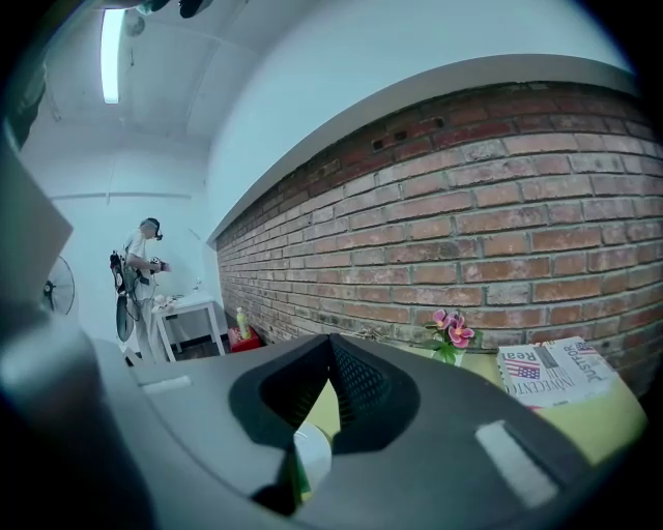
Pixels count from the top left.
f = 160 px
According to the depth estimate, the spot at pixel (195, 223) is 1803 millimetres from the camera.
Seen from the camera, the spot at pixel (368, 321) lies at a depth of 491 millimetres.
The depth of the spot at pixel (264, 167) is 593 millimetres.
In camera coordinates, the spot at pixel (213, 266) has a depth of 1949 millimetres.
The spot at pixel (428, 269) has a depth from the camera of 366 millimetres.
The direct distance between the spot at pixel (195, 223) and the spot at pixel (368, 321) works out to 2571 millimetres.
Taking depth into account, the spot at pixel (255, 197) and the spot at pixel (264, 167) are 282 millimetres apart.
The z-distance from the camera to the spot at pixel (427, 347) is 275 millimetres.
